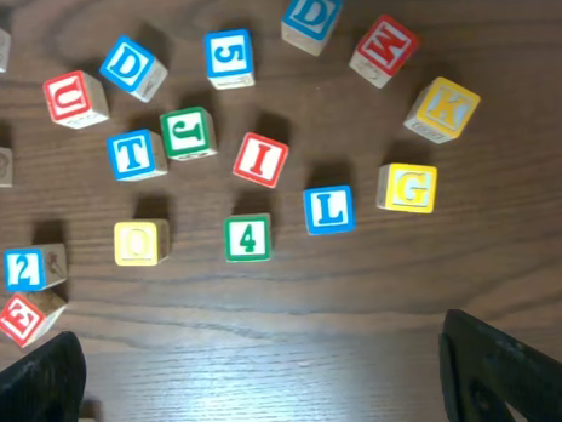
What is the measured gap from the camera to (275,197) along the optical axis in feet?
0.97

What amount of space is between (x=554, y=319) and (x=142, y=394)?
1.027ft

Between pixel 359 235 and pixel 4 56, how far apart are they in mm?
307

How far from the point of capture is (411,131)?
293 millimetres

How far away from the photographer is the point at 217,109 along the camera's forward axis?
0.962ft

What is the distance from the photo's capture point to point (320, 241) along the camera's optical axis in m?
0.30

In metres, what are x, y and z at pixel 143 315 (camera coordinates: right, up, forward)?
(-0.108, -0.082, 0.300)

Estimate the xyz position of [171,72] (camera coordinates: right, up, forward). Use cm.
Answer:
(-8.3, 10.6, 29.2)

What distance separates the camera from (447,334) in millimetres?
95

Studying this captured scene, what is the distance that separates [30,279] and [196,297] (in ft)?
0.40

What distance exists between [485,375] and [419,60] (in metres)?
0.26

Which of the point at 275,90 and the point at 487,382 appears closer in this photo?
the point at 487,382

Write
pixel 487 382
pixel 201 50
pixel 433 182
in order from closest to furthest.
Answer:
1. pixel 487 382
2. pixel 433 182
3. pixel 201 50

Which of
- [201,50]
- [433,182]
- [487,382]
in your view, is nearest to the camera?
[487,382]

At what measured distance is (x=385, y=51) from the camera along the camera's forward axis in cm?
26.0

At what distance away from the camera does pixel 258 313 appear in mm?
299

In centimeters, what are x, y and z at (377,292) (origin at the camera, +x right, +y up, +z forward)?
(7.1, -6.0, 29.7)

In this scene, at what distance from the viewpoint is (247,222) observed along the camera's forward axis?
0.873 feet

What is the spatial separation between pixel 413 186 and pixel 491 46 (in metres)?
0.12

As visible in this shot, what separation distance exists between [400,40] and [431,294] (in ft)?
0.58

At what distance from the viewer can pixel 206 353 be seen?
301 millimetres

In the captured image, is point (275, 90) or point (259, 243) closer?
point (259, 243)
